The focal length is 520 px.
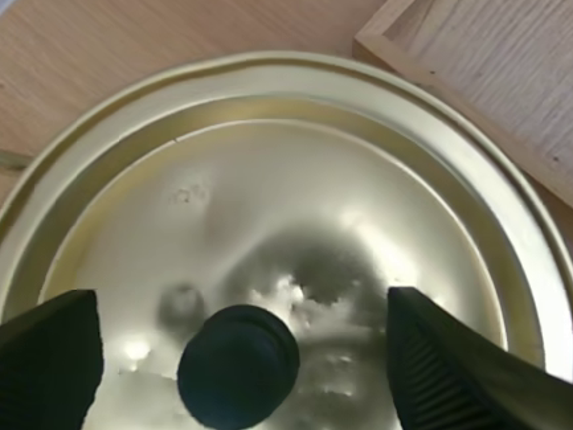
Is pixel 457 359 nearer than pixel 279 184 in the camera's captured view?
Yes

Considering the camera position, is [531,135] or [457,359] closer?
[457,359]

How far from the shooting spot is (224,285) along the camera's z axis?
0.142m

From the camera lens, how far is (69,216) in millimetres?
152

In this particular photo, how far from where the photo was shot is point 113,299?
0.487 ft

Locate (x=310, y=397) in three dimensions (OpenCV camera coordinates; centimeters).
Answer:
(0.6, 4.7, 13.4)

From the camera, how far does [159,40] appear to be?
0.760 ft

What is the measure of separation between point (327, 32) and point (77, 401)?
175 millimetres

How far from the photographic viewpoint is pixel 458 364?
0.256 ft

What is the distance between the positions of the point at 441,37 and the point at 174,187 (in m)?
0.130

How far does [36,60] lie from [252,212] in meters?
0.158

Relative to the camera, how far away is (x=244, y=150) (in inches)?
5.92

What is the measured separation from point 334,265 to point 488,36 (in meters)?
0.131

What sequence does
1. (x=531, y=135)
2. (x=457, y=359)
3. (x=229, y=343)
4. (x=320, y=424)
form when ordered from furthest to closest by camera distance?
(x=531, y=135) > (x=320, y=424) > (x=229, y=343) > (x=457, y=359)

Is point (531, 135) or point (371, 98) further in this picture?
point (531, 135)

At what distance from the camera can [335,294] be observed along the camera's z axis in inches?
5.45

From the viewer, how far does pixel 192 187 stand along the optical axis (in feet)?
0.493

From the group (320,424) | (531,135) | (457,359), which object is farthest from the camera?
(531,135)

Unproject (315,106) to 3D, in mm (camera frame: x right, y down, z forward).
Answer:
(8, -31, 147)

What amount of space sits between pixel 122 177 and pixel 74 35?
12.2 centimetres

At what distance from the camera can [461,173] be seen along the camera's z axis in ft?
0.455

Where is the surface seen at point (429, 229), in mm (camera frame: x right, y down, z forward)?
(39, 4, 140)

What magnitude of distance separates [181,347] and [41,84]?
0.525 feet
